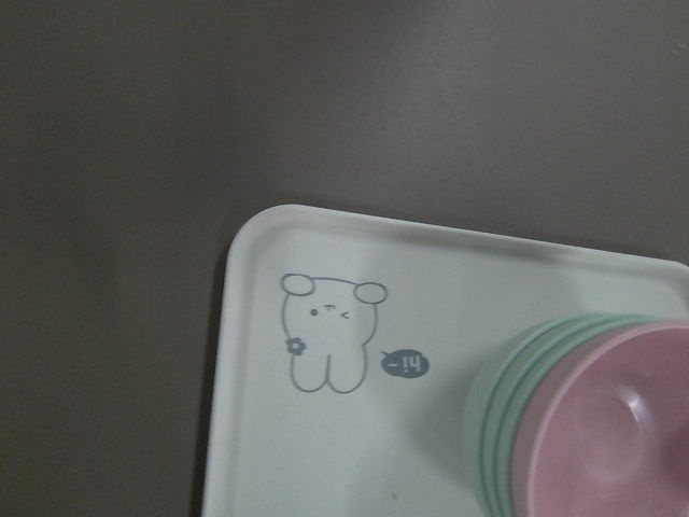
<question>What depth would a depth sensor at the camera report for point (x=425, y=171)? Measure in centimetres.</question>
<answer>Roughly 29.4cm from the viewpoint.</answer>
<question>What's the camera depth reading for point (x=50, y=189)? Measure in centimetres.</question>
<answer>Maybe 24.5cm.</answer>
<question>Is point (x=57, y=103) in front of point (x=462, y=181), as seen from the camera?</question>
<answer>Yep.</answer>
